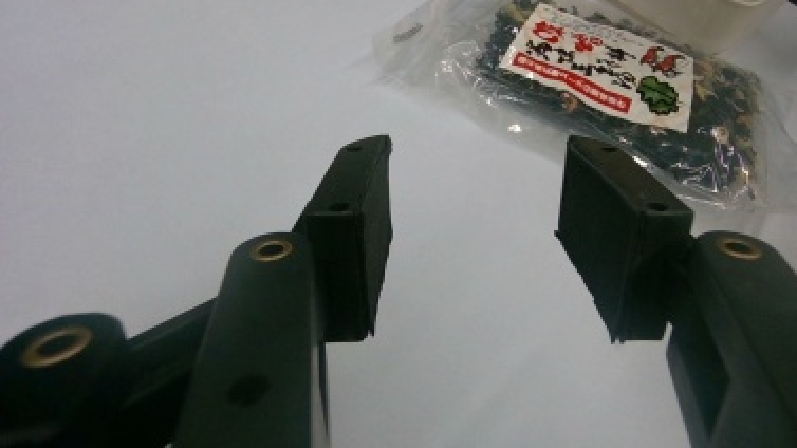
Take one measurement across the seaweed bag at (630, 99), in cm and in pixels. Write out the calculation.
Real size ≈ 27.9 cm
Edge pixels: (410, 15), (793, 161)
Apparent size = √((793 - 410)² + (161 - 15)²) = 410 px
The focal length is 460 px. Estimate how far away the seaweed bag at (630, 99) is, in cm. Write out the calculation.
Depth = focal length × real size / apparent size = 460 × 27.9 / 410 = 31.3 cm
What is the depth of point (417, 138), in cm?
26.3
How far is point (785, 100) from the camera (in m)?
0.371
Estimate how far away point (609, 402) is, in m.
0.190
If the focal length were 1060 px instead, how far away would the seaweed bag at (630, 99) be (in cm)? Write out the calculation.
Depth = focal length × real size / apparent size = 1060 × 27.9 / 410 = 72.1 cm
